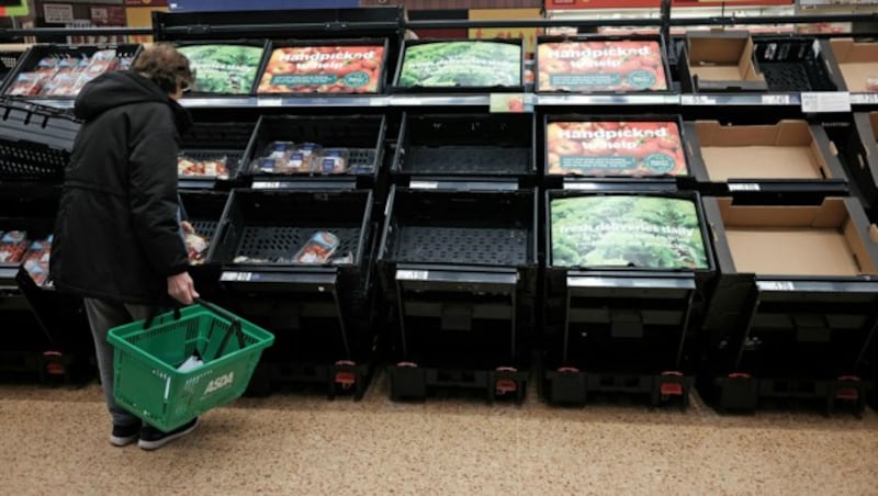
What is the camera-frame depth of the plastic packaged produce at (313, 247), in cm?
304.3
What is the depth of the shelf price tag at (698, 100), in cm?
307.4
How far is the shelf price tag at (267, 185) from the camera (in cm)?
305.5
